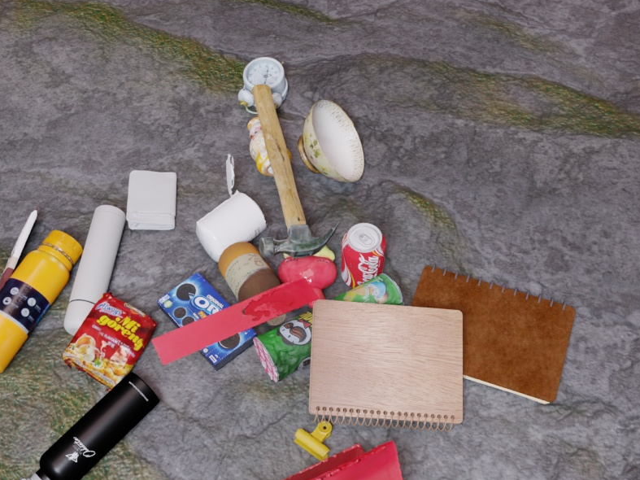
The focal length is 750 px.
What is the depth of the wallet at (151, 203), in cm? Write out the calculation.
Edges: (151, 171), (151, 230)
Physical size parallel to the image plane ≈ 10.1 cm
Apparent size = 230 - 171 = 59 px
Distance = focal length * physical size / apparent size = 750 * 10.1 / 59 = 128.4 cm
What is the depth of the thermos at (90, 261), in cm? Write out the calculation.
Edges: (108, 204), (72, 335)
Physical size parallel to the image plane ≈ 21.4 cm
Apparent size = sqrt((108 - 72)^2 + (335 - 204)^2) = 136 px
Distance = focal length * physical size / apparent size = 750 * 21.4 / 136 = 118.0 cm
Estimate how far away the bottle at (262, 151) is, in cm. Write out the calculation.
Edges: (253, 117), (272, 176)
Physical size parallel to the image plane ≈ 10.6 cm
Apparent size = sqrt((272 - 253)^2 + (176 - 117)^2) = 62 px
Distance = focal length * physical size / apparent size = 750 * 10.6 / 62 = 128.2 cm
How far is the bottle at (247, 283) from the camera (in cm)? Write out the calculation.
Edges: (227, 247), (282, 322)
Physical size parallel to the image plane ≈ 13.9 cm
Apparent size = sqrt((282 - 227)^2 + (322 - 247)^2) = 93 px
Distance = focal length * physical size / apparent size = 750 * 13.9 / 93 = 112.1 cm
